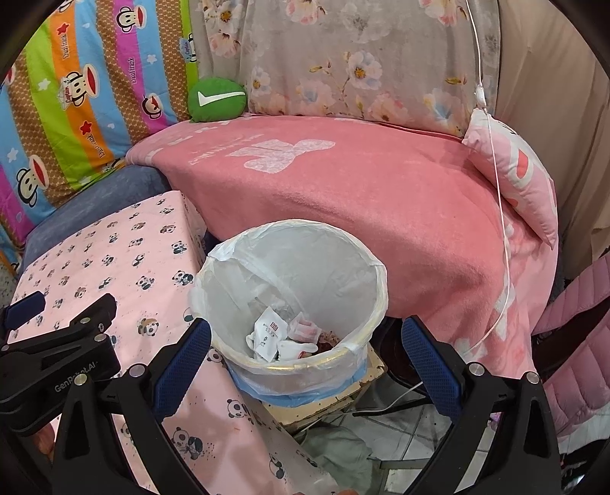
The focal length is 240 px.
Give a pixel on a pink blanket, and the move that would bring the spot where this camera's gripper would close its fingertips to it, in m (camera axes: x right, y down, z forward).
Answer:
(362, 190), offset (0.101, -0.156, 0.284)

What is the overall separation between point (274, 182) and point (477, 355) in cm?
50.0

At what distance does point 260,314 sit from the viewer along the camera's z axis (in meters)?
0.451

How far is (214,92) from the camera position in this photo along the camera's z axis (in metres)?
1.023

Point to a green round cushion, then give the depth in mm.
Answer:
(215, 100), 1034 mm

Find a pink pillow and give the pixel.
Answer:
(511, 175)

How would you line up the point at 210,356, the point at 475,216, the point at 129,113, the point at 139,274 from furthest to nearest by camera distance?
the point at 129,113
the point at 475,216
the point at 139,274
the point at 210,356

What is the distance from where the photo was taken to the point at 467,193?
41.4cm

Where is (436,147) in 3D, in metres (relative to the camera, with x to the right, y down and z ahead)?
(0.417, -0.349, 0.617)

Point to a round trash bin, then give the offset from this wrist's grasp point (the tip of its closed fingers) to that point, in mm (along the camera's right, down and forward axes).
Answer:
(366, 274), offset (84, -10, 200)

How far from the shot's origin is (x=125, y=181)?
0.703m

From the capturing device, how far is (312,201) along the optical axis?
40.9 centimetres

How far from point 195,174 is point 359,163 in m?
0.428

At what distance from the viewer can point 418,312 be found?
15.21 inches

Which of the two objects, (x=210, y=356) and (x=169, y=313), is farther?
(x=169, y=313)

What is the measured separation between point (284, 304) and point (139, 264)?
296 mm

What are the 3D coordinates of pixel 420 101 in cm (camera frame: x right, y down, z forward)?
(42.8, -58.2, 67.4)

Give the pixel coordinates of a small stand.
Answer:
[336,400]

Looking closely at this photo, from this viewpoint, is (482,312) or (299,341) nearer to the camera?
(482,312)

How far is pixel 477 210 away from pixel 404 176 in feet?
0.572

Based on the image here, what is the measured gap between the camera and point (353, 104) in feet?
2.784

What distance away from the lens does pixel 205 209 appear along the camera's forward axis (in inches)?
24.89
